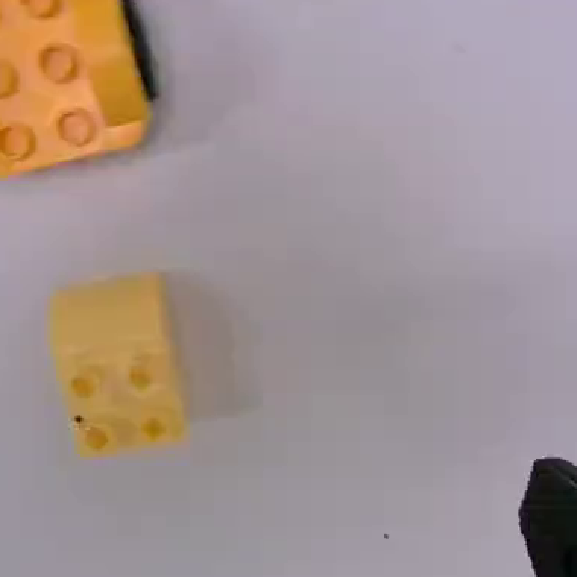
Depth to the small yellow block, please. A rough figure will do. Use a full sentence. The camera is separated from the small yellow block by 16 cm.
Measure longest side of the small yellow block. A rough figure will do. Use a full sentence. From one end to the other, the small yellow block is roughly 5 cm.
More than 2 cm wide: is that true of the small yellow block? yes
